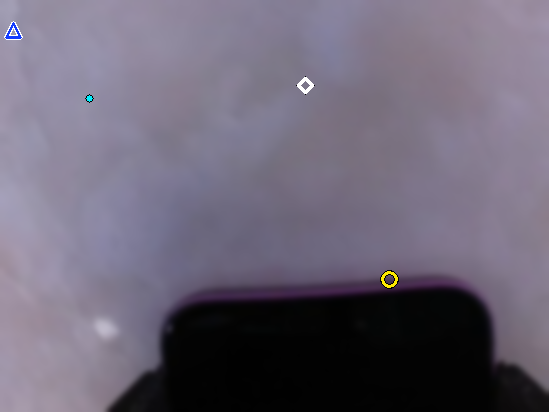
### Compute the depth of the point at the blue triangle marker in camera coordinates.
It's about 4.3 inches away.

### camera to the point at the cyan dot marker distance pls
4.2 inches.

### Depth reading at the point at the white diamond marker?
About 3.9 inches from the camera.

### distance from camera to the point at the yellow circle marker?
That's 3.9 inches.

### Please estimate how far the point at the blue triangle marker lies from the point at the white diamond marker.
I get 3.4 inches.

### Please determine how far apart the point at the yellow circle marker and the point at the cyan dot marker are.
3.3 inches

